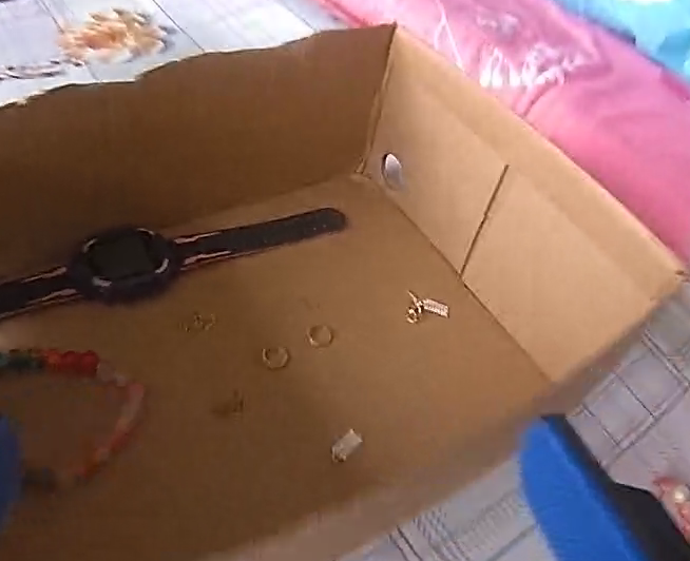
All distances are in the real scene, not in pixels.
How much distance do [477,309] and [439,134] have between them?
0.339 feet

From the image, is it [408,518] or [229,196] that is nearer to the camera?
[408,518]

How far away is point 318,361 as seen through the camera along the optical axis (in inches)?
12.98

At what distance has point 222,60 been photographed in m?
0.309

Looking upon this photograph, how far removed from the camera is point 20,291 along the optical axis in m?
0.311

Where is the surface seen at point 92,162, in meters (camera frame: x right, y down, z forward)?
(-0.126, -0.059, 0.303)

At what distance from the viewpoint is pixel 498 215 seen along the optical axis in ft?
1.132

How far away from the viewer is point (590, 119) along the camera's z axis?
48.7 cm

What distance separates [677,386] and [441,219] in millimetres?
177

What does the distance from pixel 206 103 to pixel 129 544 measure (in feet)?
0.718

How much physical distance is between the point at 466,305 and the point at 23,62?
39.8 centimetres

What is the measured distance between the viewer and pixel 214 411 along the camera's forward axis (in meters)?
0.298

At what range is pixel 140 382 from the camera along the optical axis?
0.298m

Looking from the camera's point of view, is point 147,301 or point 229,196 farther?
point 229,196

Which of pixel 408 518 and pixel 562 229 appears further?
pixel 562 229

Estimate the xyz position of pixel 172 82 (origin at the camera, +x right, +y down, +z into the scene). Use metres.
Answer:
(-0.084, -0.097, 0.300)

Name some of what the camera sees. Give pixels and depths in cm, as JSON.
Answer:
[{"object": "cardboard box", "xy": [558, 215], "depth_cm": 31.0}]

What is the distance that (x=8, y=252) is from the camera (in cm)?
30.8
